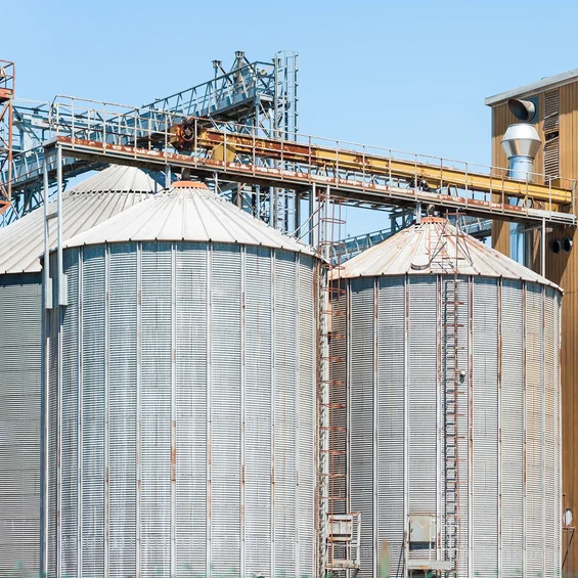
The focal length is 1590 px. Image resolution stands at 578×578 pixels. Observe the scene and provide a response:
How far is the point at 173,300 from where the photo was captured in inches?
2080

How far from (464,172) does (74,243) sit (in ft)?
71.4

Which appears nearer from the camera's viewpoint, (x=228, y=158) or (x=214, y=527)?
(x=214, y=527)

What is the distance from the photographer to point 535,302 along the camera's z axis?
2433 inches

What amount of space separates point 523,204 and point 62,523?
2741 centimetres

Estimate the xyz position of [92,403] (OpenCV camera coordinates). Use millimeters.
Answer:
(-6516, 3801, 52844)

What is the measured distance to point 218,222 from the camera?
55384 mm

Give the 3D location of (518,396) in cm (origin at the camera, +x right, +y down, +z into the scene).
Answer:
(873, 409, 6059)

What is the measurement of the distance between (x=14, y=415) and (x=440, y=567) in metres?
16.8

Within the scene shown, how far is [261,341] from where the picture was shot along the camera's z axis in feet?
176

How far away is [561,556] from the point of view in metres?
62.9

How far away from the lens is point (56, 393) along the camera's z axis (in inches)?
2130

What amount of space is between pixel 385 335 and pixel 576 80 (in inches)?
691

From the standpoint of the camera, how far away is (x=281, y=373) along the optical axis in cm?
5422

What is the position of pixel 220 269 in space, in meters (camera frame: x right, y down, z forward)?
(-2.30, -0.65, 53.42)

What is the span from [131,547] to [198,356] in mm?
6599

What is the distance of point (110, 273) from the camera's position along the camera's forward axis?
175ft

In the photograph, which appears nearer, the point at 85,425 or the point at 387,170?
the point at 85,425

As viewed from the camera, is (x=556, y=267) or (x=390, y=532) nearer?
(x=390, y=532)

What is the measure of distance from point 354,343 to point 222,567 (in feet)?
40.8

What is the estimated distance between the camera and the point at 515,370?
6066 cm
